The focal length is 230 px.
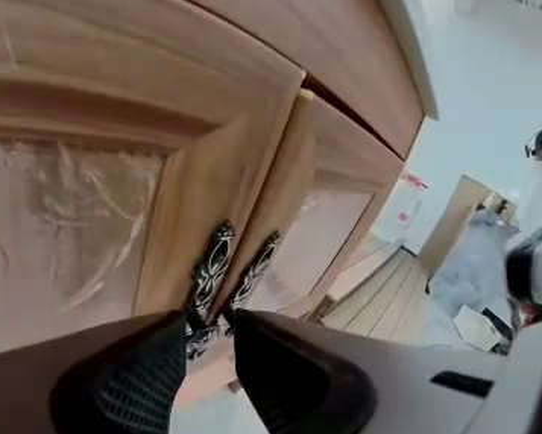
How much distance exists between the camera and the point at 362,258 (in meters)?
1.30

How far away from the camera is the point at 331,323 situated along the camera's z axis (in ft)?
2.87

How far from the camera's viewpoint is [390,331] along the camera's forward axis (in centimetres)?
99.1

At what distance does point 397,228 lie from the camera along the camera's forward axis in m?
1.79

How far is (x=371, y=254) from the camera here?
1431 mm

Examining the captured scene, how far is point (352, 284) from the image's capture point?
99.6cm

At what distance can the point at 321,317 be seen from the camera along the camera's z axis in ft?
2.90

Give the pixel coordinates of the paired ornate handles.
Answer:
(214, 260)
